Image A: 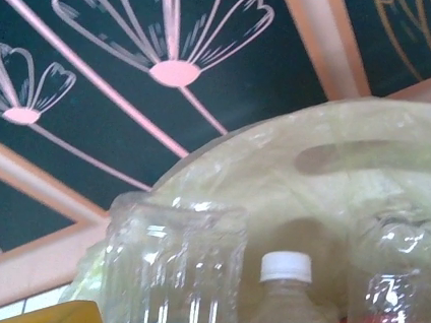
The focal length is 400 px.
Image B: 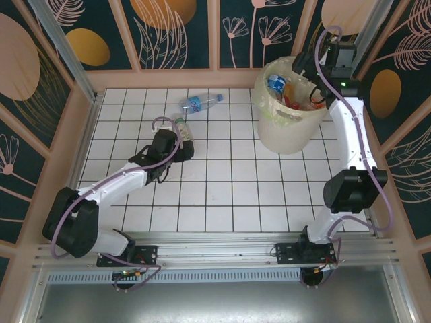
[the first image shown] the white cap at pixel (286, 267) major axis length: 2.8 cm.
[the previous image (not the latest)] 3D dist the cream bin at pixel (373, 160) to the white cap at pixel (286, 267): 7.7 cm.
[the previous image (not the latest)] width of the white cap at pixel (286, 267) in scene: 1.5 cm.
